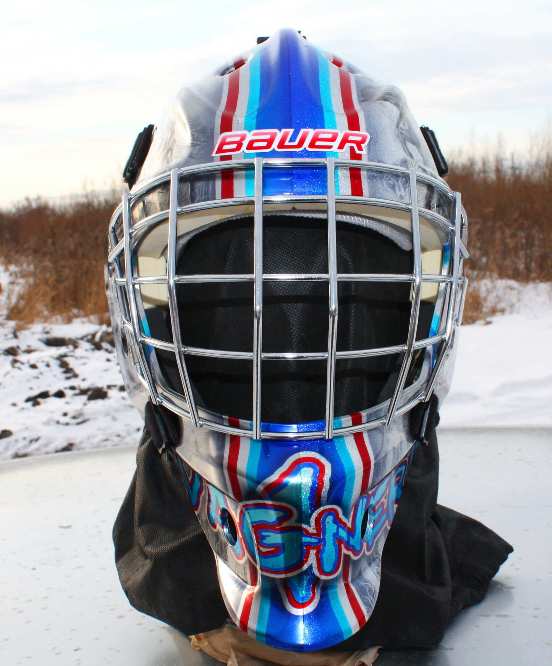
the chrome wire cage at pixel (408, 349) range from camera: 0.547 m
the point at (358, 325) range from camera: 0.604 m
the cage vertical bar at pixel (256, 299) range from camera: 0.517 m
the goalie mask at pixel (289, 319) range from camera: 0.593 m
